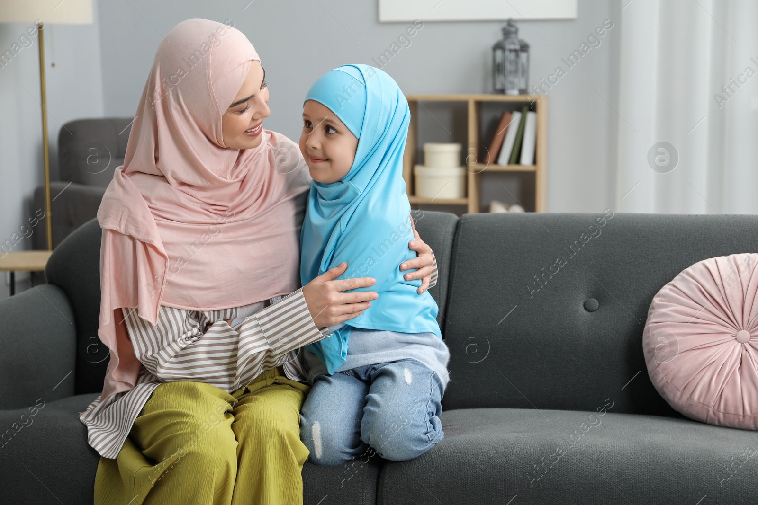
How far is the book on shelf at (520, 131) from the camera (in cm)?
355.7
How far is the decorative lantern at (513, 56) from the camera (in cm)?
355.9
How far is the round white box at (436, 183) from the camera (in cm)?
361.9
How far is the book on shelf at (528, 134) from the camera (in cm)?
353.1
